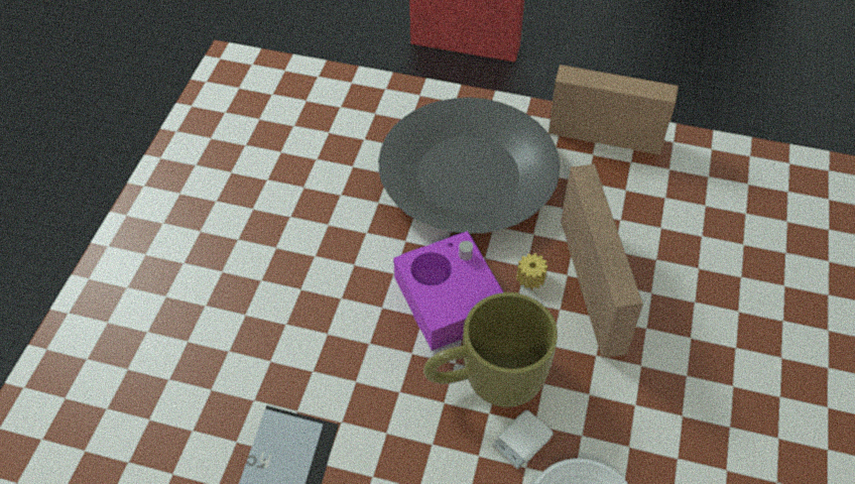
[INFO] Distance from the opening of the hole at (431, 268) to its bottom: 2.3 centimeters
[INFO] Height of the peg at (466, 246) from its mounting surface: 1.3 centimeters
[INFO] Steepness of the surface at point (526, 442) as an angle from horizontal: 0°
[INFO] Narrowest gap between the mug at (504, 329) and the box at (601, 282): 4.8 centimeters
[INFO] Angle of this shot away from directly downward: 37°
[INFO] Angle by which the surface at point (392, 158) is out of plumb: 61°
